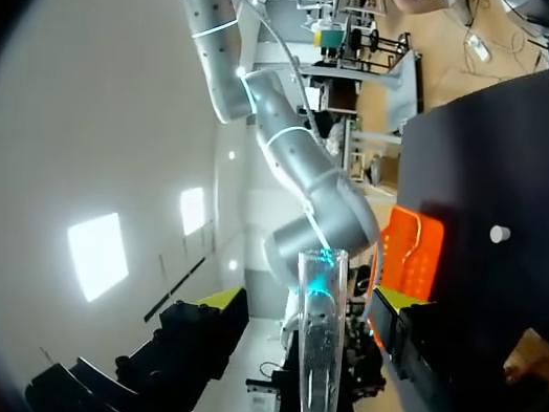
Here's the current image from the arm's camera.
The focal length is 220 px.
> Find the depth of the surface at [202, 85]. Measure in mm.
It's about 2932 millimeters away.
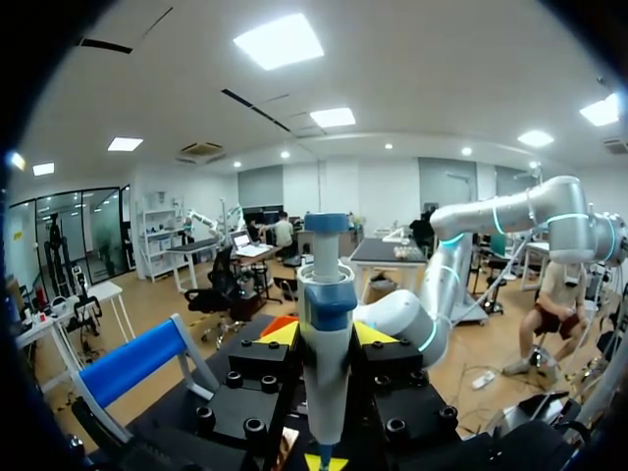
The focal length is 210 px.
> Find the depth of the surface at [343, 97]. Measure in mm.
It's about 2132 millimeters away.
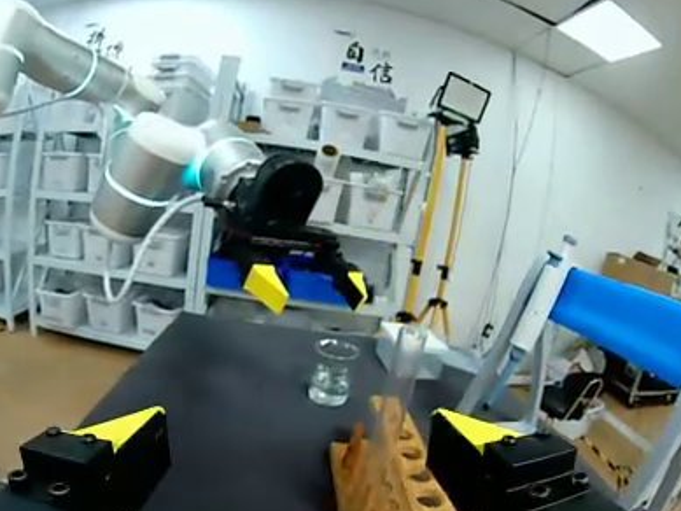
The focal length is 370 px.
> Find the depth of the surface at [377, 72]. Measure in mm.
It's about 2381 millimeters away.
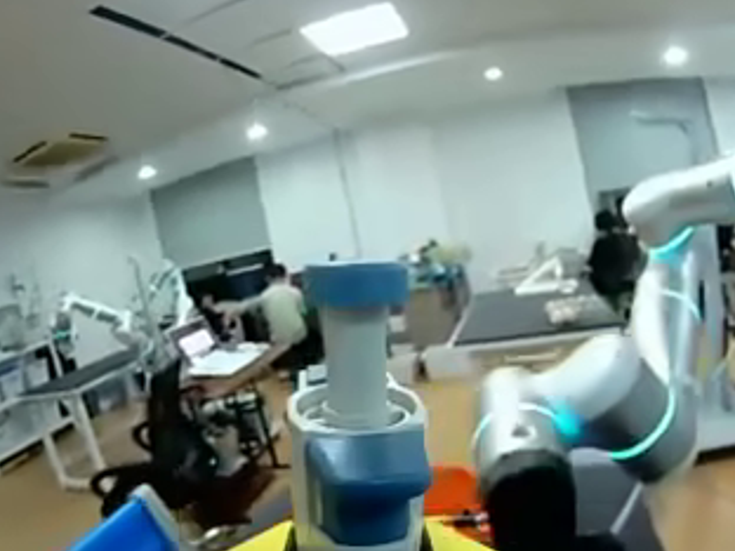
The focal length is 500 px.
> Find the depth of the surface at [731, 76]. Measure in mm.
It's about 4417 millimeters away.
